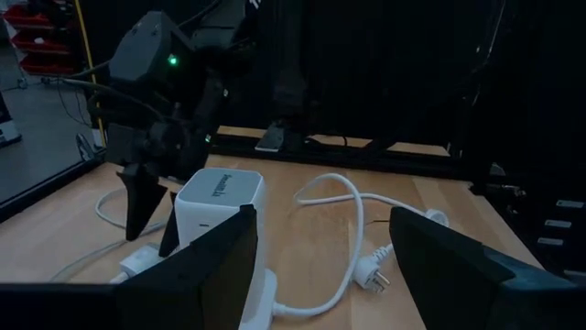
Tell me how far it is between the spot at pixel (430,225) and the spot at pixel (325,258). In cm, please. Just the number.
30.3

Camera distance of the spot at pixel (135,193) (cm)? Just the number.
33.3

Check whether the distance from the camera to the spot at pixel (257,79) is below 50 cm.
no

